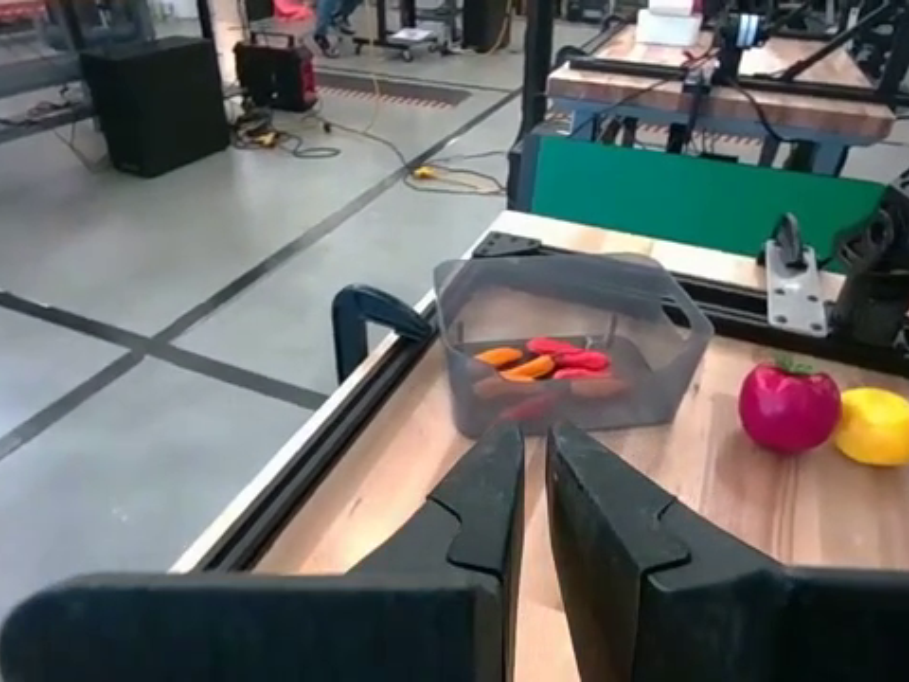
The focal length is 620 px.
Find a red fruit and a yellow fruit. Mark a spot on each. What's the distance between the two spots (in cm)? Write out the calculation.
Red fruit: at (788, 394), depth ≈ 42.7 cm
Yellow fruit: at (885, 434), depth ≈ 42.6 cm
Gap across the image ≈ 7.4 cm
Depth gap = 42.7 - 42.6 = 0.1 cm
Straight-line distance = √(gap across the image² + depth gap²) = √(7.4² + 0.1²) = 7.4 cm
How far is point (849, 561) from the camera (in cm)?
38.0
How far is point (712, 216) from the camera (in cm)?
146.2
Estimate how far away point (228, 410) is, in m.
1.73
